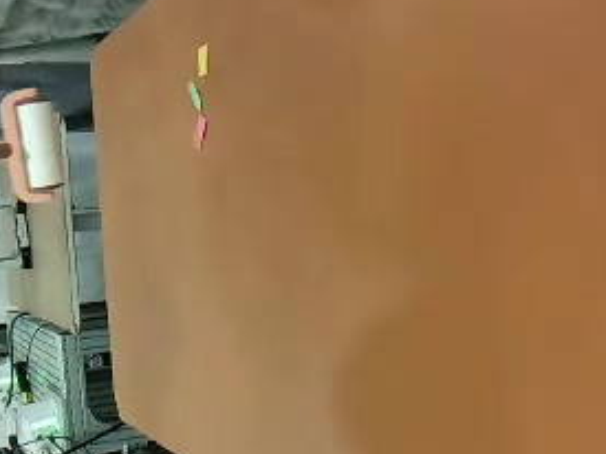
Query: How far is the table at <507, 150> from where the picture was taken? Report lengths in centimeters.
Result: 49.5 cm
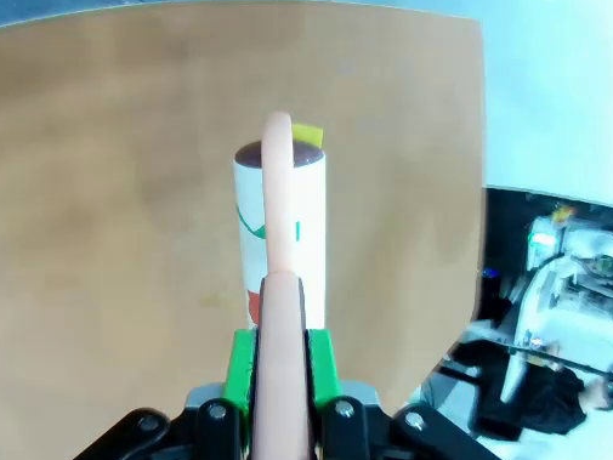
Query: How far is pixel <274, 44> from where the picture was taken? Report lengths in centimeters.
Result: 32.2 cm
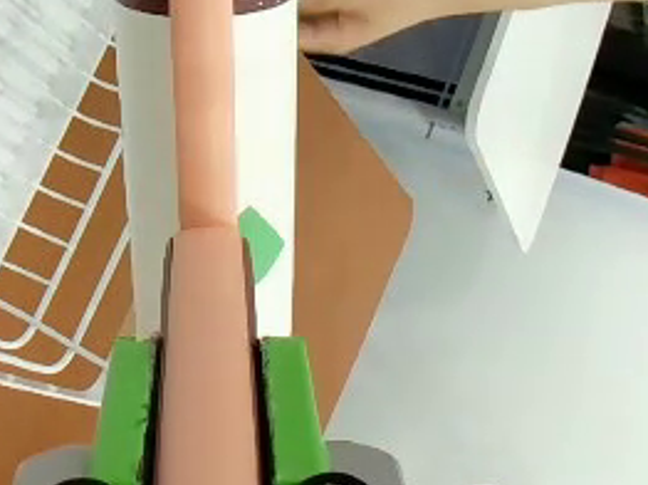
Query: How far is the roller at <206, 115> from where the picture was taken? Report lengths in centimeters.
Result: 16.1 cm
